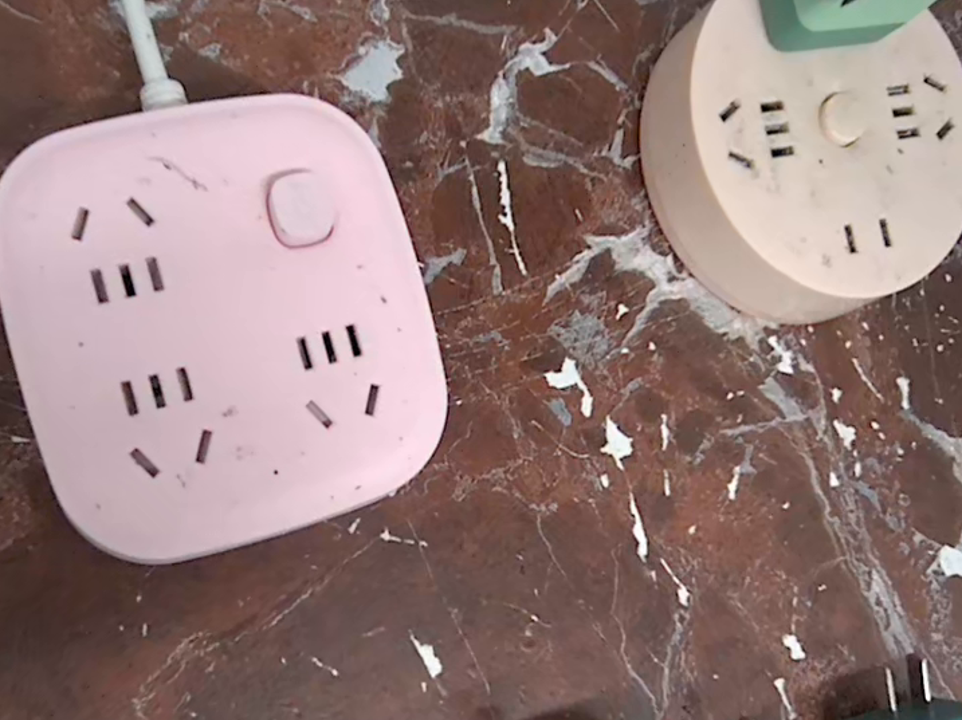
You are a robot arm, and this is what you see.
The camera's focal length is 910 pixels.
(1) Would the NumPy slice img[:, img.shape[1] // 2:] include the pink power strip?
Solution: No
(2) Is the pink power strip neither left of the centre nor in the exact middle of the photo?
Solution: No
